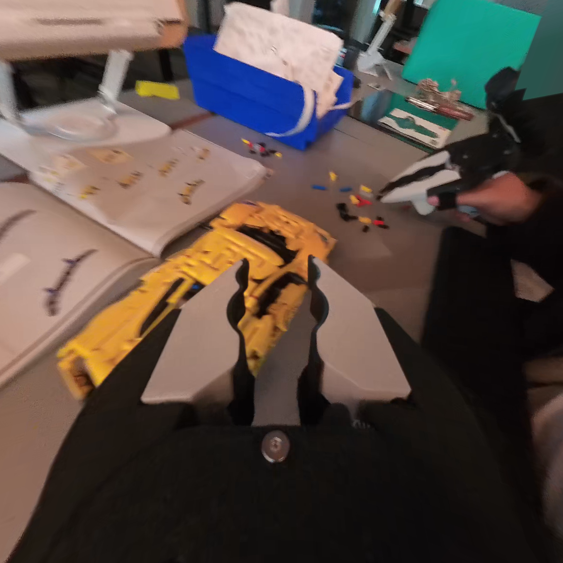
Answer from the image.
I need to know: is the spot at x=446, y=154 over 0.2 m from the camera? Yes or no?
Yes.
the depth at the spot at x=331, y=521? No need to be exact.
Estimated at 0.04 m.
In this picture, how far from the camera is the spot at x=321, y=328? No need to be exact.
Approximately 0.08 m.
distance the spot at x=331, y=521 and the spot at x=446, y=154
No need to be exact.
They're about 0.45 m apart.
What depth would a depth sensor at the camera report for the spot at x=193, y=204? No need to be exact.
Estimated at 0.31 m.
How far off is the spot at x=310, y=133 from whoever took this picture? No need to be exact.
The camera is 0.43 m from the spot at x=310, y=133.
